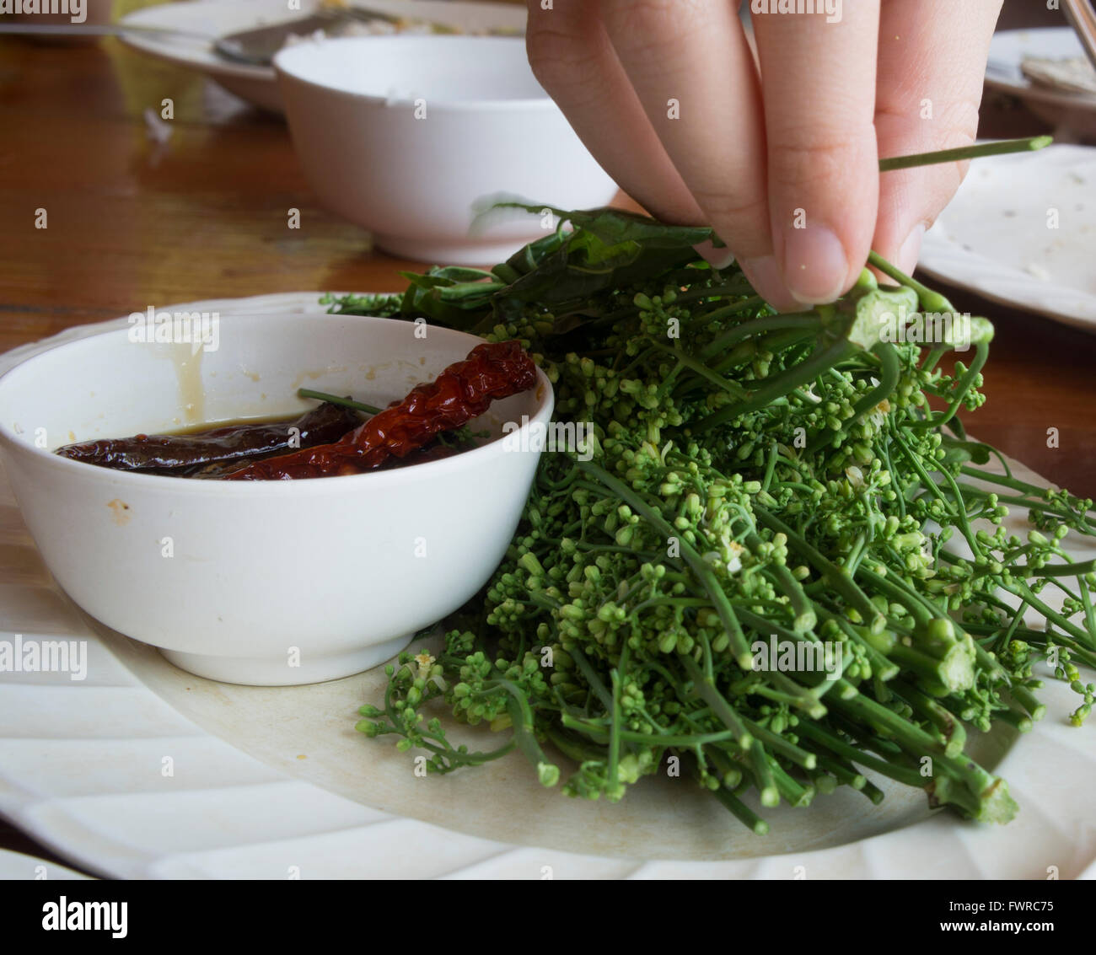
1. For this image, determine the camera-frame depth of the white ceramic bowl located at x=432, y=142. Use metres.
0.463 metres
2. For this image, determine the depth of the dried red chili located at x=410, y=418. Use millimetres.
312 millimetres
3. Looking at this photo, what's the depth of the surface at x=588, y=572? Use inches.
10.9 inches
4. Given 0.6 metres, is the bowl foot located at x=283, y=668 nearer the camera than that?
yes
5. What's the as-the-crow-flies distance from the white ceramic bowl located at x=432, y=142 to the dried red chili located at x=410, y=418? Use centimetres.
17.3 centimetres
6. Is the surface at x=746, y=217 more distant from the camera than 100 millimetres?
yes
